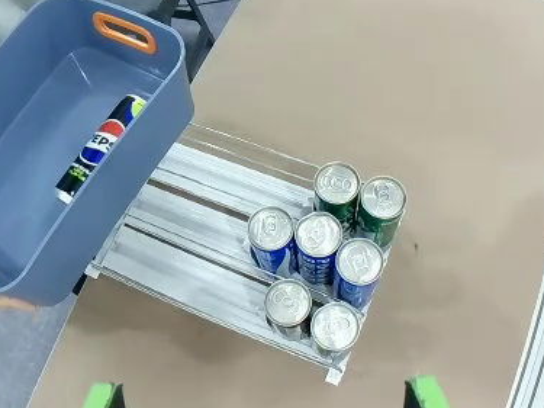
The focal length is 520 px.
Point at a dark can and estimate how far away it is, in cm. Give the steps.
Location: (359, 260)
Edges: (336, 264), (378, 280)
Size in the image = sqrt((378 - 336)**2 + (280 - 264)**2) = 45 px
Physical size ~ 4.8 cm
Distance = focal length * physical size / size in the image = 520 * 4.8 / 45 = 55.5 cm
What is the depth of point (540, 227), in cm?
68.1
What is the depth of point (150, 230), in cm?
72.2
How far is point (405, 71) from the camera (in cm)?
78.4
